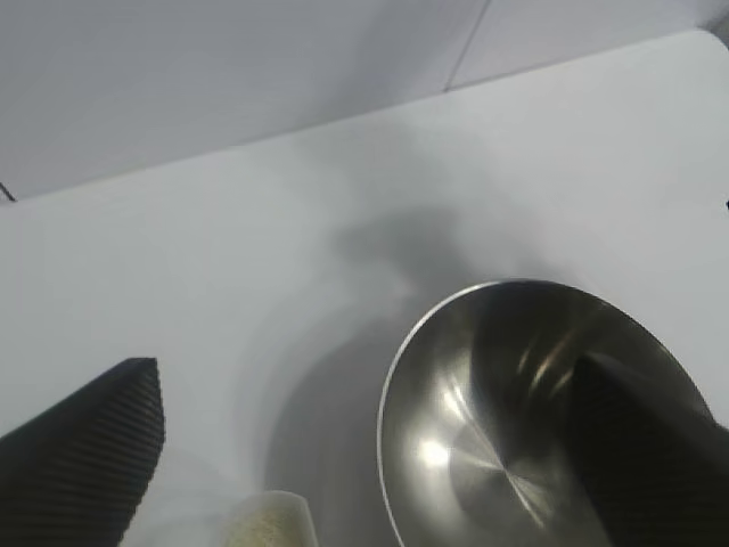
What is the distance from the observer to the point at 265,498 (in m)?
0.40

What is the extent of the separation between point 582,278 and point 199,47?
0.36 metres

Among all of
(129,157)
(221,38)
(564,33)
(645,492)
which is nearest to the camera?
(645,492)

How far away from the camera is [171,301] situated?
17.72 inches

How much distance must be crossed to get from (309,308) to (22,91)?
0.785 feet

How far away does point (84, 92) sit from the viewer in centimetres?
38.5

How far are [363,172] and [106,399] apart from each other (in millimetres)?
447

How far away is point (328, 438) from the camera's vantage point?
42.0cm

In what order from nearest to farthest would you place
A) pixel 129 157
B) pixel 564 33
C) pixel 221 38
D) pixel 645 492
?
pixel 645 492
pixel 221 38
pixel 129 157
pixel 564 33

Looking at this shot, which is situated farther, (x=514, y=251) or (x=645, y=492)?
(x=514, y=251)

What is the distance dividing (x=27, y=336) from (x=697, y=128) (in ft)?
2.15

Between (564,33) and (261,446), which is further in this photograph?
(564,33)

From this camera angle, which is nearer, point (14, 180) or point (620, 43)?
point (14, 180)

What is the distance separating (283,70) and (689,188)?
0.41m

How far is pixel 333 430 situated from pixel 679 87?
536mm

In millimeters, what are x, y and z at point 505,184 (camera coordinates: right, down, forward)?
(125, -70, 552)

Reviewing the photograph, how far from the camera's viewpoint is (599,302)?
1.273 feet

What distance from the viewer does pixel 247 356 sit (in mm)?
440

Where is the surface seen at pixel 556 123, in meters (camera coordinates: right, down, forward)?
(0.187, -0.137, 0.601)

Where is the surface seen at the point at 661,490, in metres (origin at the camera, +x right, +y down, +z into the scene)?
(0.044, 0.035, 0.091)

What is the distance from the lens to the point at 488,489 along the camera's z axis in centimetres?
40.8

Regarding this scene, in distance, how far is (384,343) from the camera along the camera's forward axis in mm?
458

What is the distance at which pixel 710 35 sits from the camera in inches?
27.89
